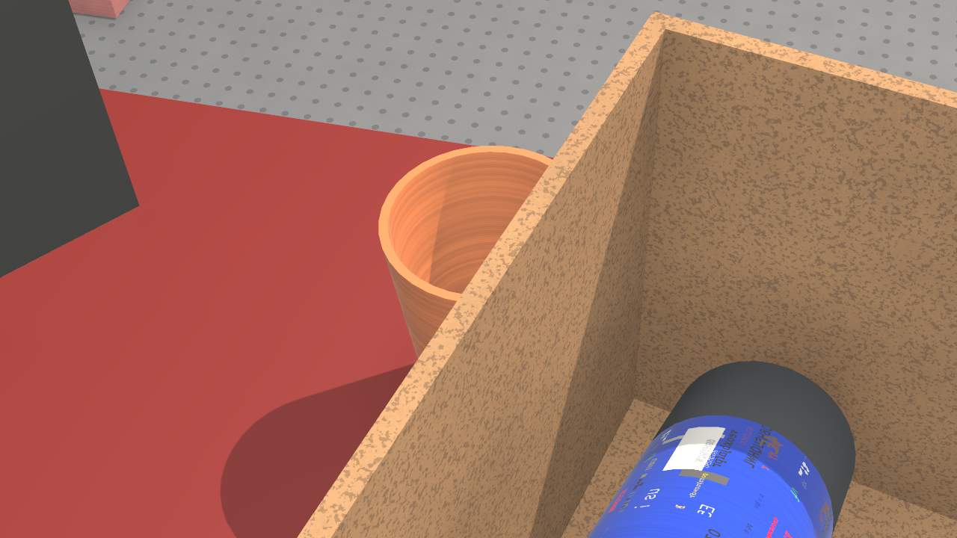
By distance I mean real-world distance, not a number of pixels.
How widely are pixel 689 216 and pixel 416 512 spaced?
0.476 feet

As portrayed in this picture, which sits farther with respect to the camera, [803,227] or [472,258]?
[472,258]

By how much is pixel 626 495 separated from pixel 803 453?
5.7 centimetres

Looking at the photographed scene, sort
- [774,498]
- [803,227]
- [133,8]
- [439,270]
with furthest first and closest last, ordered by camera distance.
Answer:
[133,8], [439,270], [803,227], [774,498]

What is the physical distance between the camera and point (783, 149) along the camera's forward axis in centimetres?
34.5

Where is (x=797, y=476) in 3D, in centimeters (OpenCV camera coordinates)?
(8.9, 5.8, 35.2)

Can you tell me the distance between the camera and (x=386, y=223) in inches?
15.77

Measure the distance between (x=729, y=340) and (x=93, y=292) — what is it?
0.26m

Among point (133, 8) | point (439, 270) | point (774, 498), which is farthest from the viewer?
point (133, 8)

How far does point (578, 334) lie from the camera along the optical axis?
1.170 feet

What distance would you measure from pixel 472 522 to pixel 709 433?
0.08 m

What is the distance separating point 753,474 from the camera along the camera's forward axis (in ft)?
1.12

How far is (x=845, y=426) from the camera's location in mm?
394

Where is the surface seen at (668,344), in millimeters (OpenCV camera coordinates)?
(64, 26, 429)

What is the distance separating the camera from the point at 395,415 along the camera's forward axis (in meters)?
0.26

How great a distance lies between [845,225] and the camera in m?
0.35

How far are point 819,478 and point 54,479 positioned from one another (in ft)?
0.87

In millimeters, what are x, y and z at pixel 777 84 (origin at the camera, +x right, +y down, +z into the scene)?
(78, -48, 331)

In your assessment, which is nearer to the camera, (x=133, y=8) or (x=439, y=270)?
(x=439, y=270)

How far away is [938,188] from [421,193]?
16.6 cm

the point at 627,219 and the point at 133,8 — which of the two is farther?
the point at 133,8

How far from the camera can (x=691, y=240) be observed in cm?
38.8

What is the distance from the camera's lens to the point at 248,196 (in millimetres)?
542
